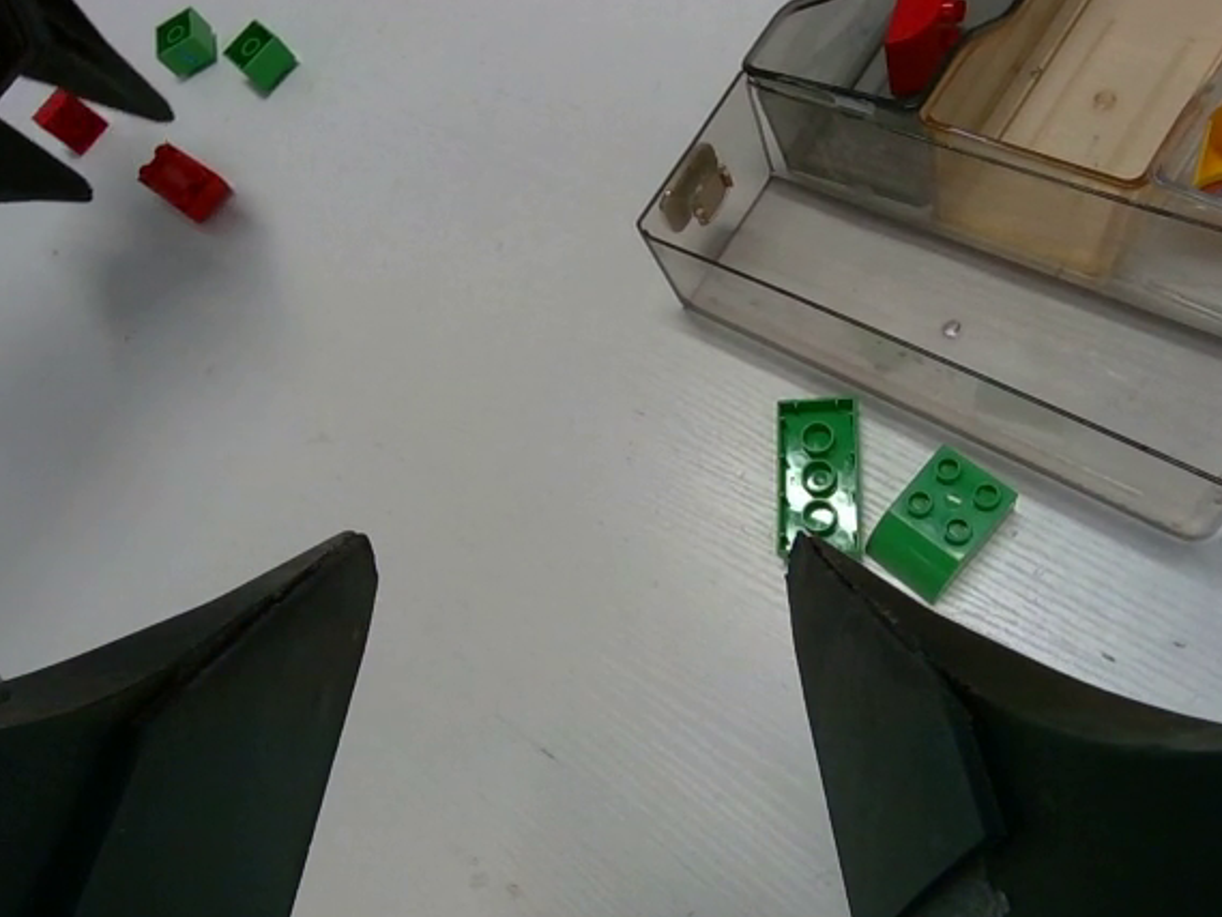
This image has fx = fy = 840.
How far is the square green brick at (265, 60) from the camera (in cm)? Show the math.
Actual size ≈ 4.2 cm
Edge pixels: (239, 34), (284, 78)
Apparent size = √((284 − 239)² + (78 − 34)²) = 63 px
Distance = focal length × actual size ÷ apparent size = 840 × 4.2 ÷ 63 = 56.0 cm
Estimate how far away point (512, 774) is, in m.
0.343
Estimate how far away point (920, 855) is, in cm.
8.8
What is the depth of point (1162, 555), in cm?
29.0
